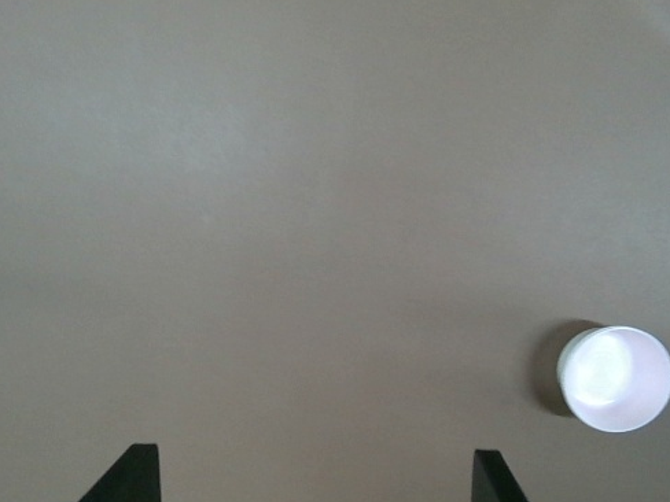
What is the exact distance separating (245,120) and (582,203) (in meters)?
0.400

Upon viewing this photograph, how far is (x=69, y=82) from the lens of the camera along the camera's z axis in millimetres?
620

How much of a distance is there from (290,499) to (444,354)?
0.260 meters

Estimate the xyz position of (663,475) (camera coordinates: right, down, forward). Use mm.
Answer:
(402, 274, 620)

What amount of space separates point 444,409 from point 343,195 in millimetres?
281

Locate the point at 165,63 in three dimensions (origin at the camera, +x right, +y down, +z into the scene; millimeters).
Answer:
(-191, -211, 616)

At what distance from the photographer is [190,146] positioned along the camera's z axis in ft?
2.034

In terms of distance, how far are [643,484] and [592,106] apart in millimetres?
459

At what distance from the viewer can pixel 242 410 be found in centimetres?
63.5

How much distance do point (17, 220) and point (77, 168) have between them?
96mm

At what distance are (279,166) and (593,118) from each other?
36.2 cm

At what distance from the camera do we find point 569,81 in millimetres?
601

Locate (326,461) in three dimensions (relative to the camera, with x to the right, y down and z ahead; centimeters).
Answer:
(-1.1, 25.6, 63.4)

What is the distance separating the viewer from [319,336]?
62.7 centimetres

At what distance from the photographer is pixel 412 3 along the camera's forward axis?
60.3 centimetres

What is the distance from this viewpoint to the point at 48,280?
63.4 cm

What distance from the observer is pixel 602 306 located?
24.12 inches

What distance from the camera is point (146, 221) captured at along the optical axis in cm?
62.6
